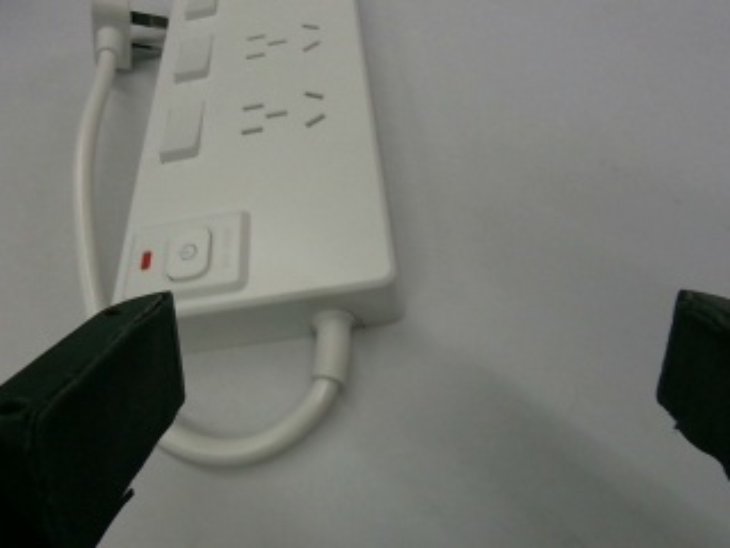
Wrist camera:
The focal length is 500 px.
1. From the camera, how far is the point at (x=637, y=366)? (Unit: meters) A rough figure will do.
Roughly 0.14 m
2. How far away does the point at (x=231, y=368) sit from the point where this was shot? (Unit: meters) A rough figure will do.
Roughly 0.16 m
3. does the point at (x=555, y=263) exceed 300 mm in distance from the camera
No
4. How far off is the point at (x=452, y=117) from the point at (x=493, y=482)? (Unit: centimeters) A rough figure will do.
Roughly 14 cm
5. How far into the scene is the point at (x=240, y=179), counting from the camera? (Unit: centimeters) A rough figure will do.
Roughly 17 cm
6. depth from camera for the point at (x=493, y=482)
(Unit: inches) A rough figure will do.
Roughly 5 in
